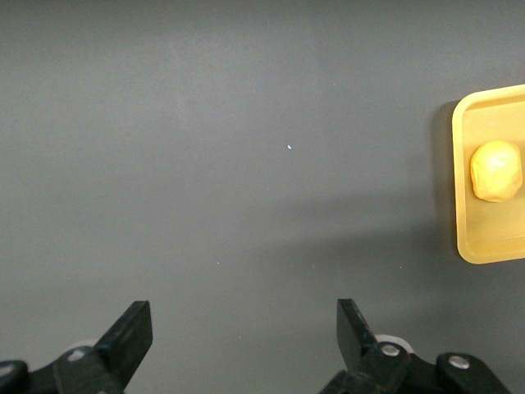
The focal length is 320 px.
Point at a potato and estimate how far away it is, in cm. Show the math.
Pixel: (496, 170)
Endpoints: (496, 140), (496, 201)
Size in pixels = 201 − 140 = 61 px
Physical size ≈ 8.9 cm
Depth = focal length × physical size ÷ size in pixels = 320 × 8.9 ÷ 61 = 46.7 cm
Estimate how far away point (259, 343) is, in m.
0.561
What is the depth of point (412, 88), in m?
0.475
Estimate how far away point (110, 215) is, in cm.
52.1
